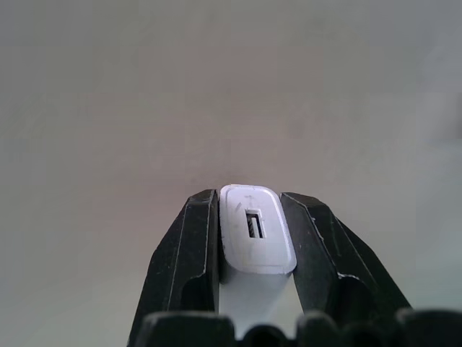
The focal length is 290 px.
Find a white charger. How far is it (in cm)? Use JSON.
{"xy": [260, 260], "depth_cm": 8.2}
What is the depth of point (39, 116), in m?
0.08
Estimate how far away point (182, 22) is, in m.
0.08
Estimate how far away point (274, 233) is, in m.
0.09
